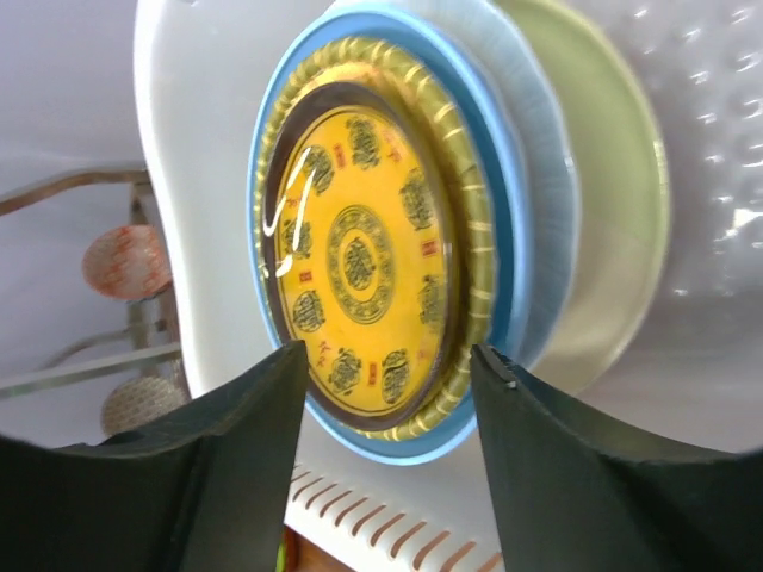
Q: Tell me the along-axis distance from the gripper's tips to the blue-rimmed plate seen at (390, 24).
[A] 103mm
[B] 59mm
A: [A]
Q: Forward distance along the approach axis, fingertips to the lime green plate seen at (613, 128)?
[A] 77mm
[B] 140mm
A: [A]
Q: how far forward along the gripper's axis is the yellow patterned plate seen at (372, 203) relative to the finger tips
[A] 156mm
[B] 77mm
A: [B]
Q: Where does the lime green plate seen at (613, 128) sit, left or right, with respect to the gripper?
[A] right
[B] left
A: [A]
Q: For alignment with the blue-rimmed plate seen at (390, 24), what lateral step should the arm take?
A: right 1mm
Q: Where does the yellow patterned plate seen at (372, 203) sit laterally compared with the fingertips?
A: left 7mm
